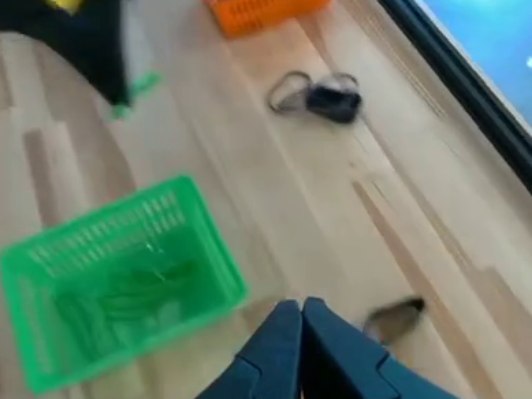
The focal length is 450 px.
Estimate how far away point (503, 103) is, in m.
0.408
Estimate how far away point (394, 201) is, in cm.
38.8
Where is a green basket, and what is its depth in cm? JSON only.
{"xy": [123, 278], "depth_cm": 36.0}
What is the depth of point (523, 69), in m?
1.562
